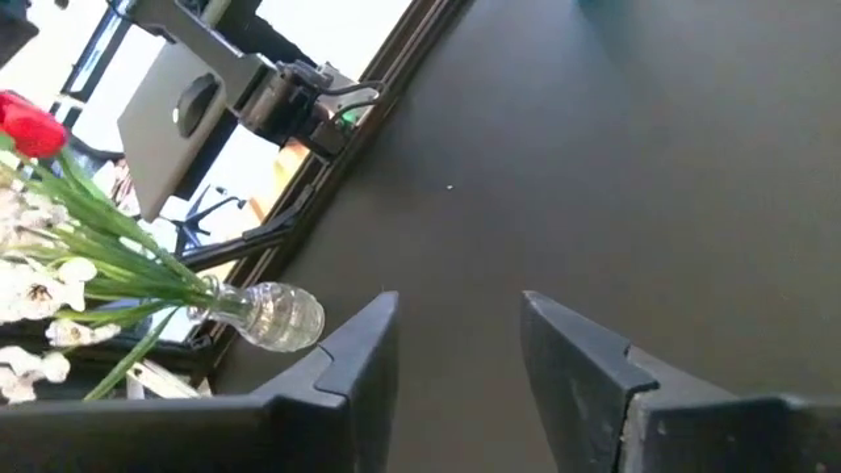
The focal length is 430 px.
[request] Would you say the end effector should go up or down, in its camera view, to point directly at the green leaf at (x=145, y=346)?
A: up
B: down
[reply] B
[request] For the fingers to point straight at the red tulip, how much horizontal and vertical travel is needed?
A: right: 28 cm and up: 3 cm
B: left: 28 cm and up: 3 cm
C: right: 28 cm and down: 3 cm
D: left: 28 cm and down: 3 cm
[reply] B
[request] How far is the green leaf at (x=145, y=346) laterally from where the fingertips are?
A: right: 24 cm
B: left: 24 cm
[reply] B
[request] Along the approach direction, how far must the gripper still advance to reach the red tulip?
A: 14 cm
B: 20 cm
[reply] B
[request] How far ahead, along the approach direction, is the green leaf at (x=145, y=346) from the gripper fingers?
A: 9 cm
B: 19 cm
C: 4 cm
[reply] B
